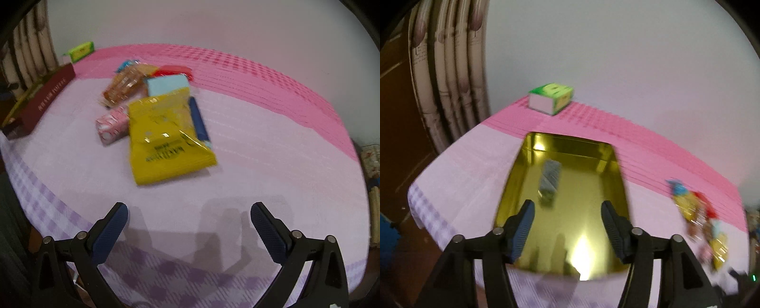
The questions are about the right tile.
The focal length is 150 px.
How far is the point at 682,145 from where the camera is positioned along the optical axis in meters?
0.45

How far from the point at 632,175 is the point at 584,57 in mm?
416

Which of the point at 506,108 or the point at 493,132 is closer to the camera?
the point at 493,132

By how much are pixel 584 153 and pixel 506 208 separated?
19.4cm

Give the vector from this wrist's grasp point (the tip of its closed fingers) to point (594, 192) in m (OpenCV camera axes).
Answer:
(0.050, 0.020, 0.130)

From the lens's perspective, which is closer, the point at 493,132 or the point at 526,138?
the point at 526,138

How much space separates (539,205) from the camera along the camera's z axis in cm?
22.8

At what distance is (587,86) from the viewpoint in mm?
479

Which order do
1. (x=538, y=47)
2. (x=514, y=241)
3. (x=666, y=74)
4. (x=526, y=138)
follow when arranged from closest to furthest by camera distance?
(x=514, y=241)
(x=526, y=138)
(x=666, y=74)
(x=538, y=47)

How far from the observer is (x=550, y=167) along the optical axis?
0.24 m

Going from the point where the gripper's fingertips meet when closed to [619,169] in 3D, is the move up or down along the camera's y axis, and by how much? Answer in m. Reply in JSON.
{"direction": "up", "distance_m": 0.023}

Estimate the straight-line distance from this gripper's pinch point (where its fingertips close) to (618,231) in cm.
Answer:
6.3

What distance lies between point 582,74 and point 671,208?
0.50 meters

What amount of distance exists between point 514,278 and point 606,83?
57.0 cm

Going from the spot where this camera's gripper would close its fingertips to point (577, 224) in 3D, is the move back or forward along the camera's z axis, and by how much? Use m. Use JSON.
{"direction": "forward", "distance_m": 0.084}

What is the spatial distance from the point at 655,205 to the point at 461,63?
0.92 meters

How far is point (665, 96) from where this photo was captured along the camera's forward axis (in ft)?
1.24

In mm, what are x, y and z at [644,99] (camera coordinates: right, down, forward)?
(270, -222, 422)

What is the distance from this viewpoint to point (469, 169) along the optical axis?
0.25m

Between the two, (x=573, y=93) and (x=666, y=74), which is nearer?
(x=666, y=74)

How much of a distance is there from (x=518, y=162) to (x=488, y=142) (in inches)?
5.33

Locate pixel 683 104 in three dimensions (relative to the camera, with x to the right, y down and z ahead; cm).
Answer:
(40.5, -20.7, 35.9)

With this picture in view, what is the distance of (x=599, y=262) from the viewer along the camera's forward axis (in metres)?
0.17

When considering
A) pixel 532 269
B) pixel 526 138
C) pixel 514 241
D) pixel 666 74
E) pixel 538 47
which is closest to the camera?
pixel 514 241

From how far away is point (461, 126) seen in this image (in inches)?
25.33

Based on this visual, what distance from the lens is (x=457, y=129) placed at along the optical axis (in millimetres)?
615

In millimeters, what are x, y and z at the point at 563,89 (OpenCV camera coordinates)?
(-14, -239, 433)
